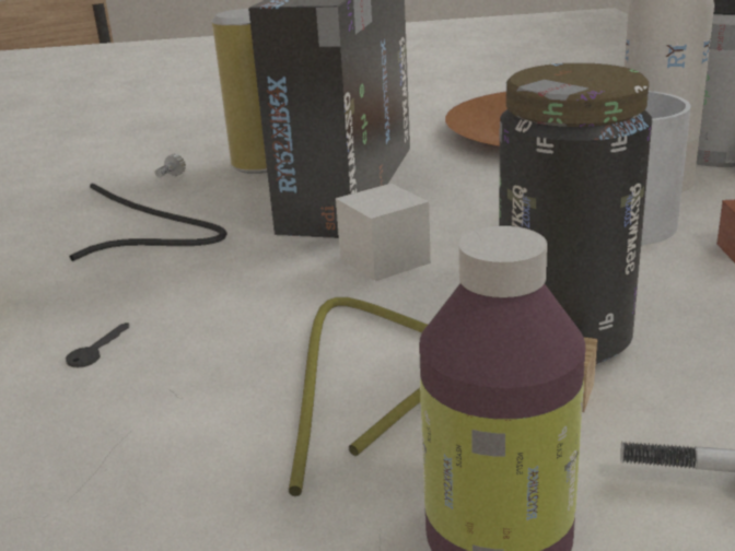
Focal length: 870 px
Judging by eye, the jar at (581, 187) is 40.9 cm from the camera.
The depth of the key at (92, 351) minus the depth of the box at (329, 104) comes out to -8.7 cm.
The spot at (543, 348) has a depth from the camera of 29.2 cm.
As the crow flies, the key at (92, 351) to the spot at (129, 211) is 22.8 cm.
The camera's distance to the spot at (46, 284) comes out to 59.0 cm.
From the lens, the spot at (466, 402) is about 29.7 cm away.
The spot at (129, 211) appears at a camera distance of 70.4 cm.
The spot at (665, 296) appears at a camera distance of 52.4 cm.
